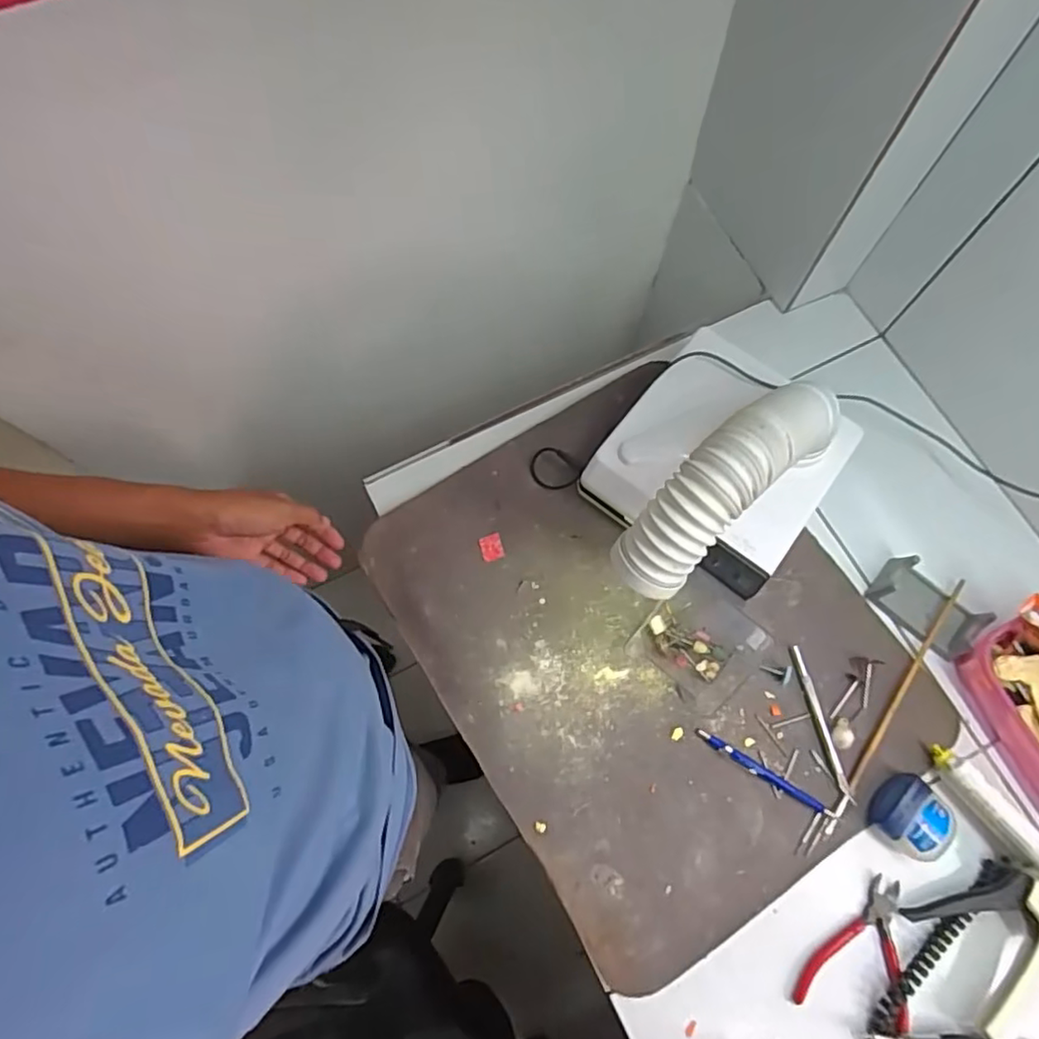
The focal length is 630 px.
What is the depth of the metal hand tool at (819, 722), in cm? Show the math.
Edge pixels: (793, 644), (846, 800)
Actual span across the line of sight ~ 15.1 cm
Span in pixels = sqrt((846 - 793)**2 + (800 - 644)**2) = 165 px
Distance = focal length * actual span / span in pixels = 630 * 15.1 / 165 = 57.7 cm
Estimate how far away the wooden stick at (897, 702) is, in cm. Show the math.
Edge pixels: (961, 579), (849, 790)
Actual span across the line of sight ~ 22.3 cm
Span in pixels = sqrt((961 - 849)**2 + (790 - 579)**2) = 239 px
Distance = focal length * actual span / span in pixels = 630 * 22.3 / 239 = 58.8 cm
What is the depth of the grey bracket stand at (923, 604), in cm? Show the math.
Edge pixels: (878, 571), (972, 643)
Actual span across the line of sight ~ 11.4 cm
Span in pixels = sqrt((972 - 878)**2 + (643 - 571)**2) = 118 px
Distance = focal length * actual span / span in pixels = 630 * 11.4 / 118 = 60.9 cm
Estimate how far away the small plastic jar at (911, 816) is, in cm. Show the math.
Edge pixels: (876, 788), (950, 845)
Actual span across the line of sight ~ 8.1 cm
Span in pixels = sqrt((950 - 876)**2 + (845 - 788)**2) = 93 px
Distance = focal length * actual span / span in pixels = 630 * 8.1 / 93 = 54.9 cm
